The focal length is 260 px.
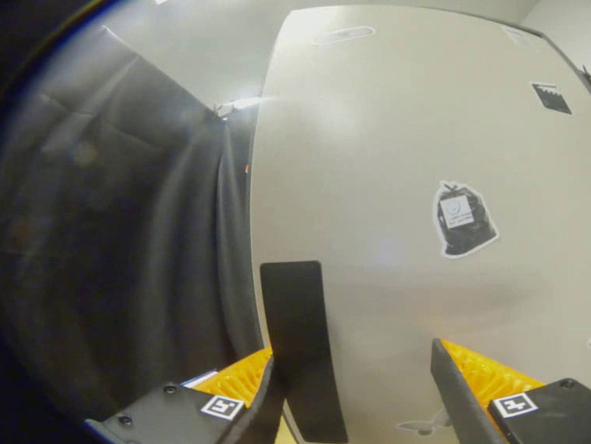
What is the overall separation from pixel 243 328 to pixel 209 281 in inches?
8.63

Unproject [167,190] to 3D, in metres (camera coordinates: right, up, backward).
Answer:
(-0.431, 0.121, -0.766)

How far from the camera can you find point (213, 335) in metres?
0.782

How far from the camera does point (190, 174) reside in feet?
2.854

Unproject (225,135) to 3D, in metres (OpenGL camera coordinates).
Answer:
(-0.341, 0.442, -1.078)

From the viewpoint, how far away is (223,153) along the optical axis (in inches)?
40.79

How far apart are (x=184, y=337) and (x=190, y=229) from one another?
1.300 feet

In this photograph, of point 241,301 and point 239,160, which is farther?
point 239,160

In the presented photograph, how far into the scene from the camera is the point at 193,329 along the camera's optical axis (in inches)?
28.31

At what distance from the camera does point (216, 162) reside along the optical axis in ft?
3.302

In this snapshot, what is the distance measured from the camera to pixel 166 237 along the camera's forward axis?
29.02 inches

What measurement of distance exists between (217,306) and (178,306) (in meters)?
0.180

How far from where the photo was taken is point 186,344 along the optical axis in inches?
26.34

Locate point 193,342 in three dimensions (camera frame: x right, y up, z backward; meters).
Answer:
(-0.362, -0.415, -0.696)

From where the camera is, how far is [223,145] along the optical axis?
1.059m

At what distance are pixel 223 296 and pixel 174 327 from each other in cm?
24.9

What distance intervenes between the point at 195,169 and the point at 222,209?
204mm

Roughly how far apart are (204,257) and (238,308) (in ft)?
0.760

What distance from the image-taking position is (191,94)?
0.872 m
